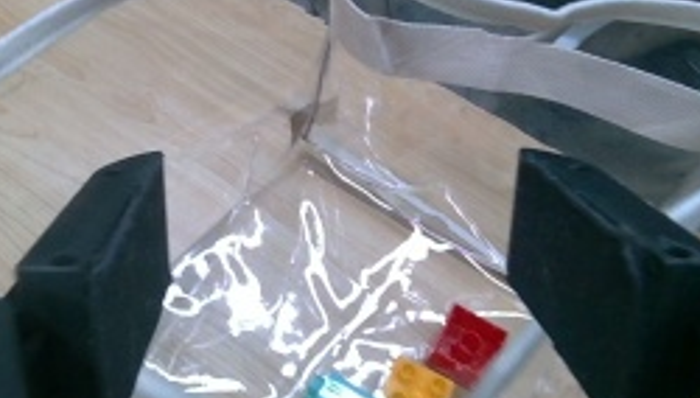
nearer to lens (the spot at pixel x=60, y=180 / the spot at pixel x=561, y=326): the spot at pixel x=561, y=326
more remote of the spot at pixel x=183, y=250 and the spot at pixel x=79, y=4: the spot at pixel x=183, y=250
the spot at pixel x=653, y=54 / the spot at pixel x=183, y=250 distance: 25.4 cm
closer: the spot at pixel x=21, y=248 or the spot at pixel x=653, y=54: the spot at pixel x=653, y=54
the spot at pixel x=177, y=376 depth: 30.7 cm
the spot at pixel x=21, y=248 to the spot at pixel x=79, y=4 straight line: 19.3 cm
